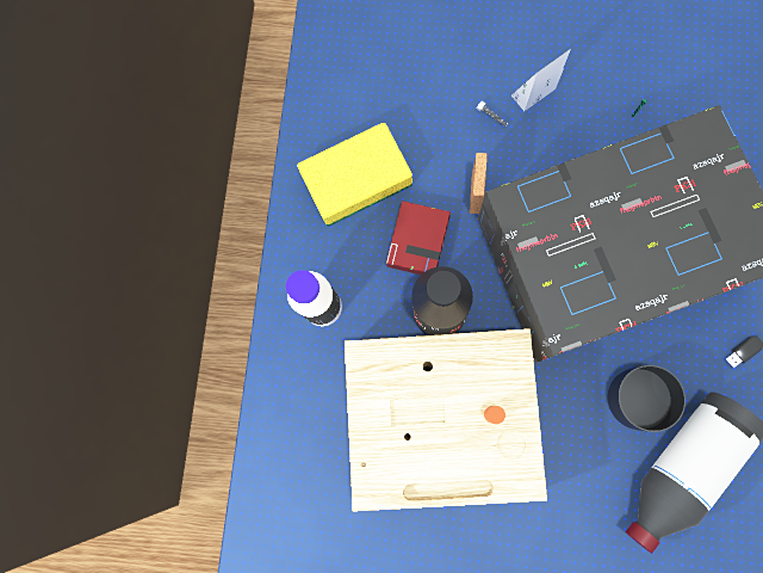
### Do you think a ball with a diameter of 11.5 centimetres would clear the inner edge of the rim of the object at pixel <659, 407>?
no

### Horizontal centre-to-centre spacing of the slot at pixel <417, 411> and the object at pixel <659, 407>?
23.4 centimetres

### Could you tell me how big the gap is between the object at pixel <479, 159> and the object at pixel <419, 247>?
2.2 centimetres

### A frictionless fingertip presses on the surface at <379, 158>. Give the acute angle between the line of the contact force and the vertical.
0 deg

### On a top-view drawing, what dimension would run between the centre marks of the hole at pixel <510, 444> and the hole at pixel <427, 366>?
10.8 centimetres

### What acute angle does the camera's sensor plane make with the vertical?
79 deg

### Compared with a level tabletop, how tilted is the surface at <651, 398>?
0 deg

